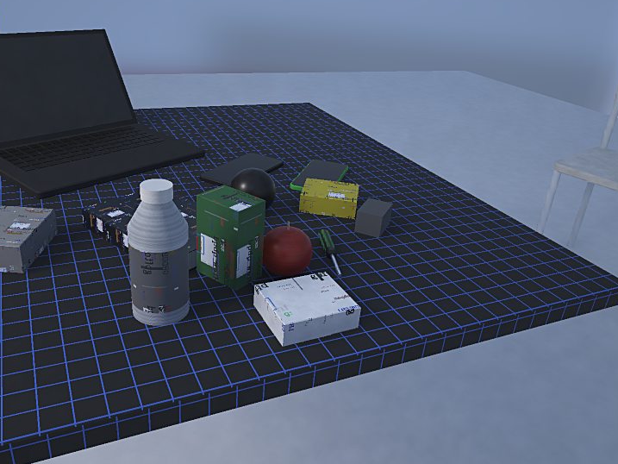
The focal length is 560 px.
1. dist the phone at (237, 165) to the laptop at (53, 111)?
About 13.9 inches
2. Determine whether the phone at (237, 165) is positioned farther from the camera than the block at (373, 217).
Yes
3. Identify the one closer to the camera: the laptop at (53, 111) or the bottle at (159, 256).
The bottle
